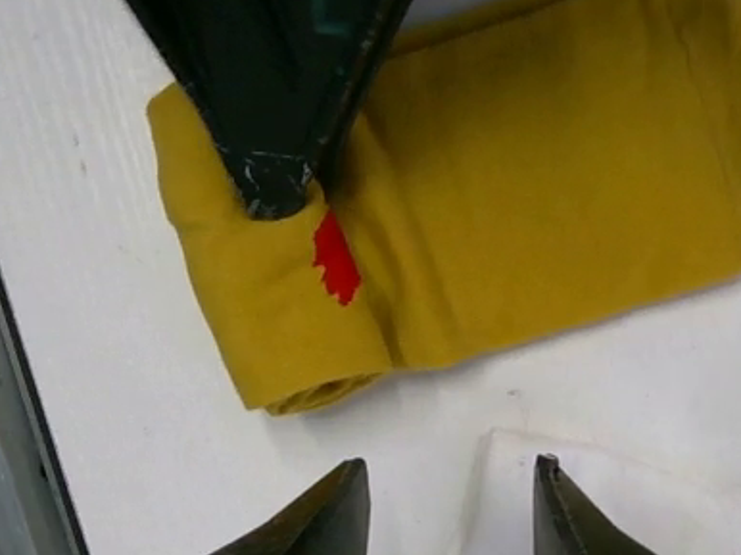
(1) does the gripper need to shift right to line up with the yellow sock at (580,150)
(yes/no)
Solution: Yes.
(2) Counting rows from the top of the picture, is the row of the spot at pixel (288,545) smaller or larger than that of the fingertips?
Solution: Larger.
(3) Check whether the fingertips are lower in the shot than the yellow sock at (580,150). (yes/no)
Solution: Yes.
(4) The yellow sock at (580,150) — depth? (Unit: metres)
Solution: 0.198 metres.
